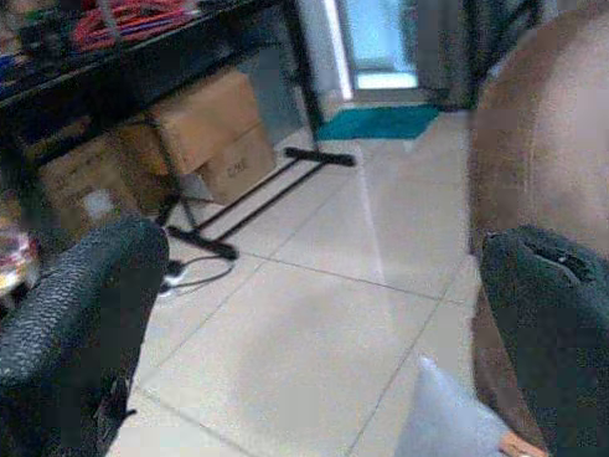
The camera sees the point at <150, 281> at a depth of 0.091 m.
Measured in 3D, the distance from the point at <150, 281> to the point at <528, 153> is 0.638 m.
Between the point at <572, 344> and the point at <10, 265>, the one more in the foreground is the point at <572, 344>.
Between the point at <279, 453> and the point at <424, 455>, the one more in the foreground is the point at <424, 455>.
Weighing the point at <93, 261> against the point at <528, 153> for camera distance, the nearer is the point at <93, 261>.
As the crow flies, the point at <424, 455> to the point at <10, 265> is 1.180 m.
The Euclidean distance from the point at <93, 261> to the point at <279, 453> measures 1.045 m.
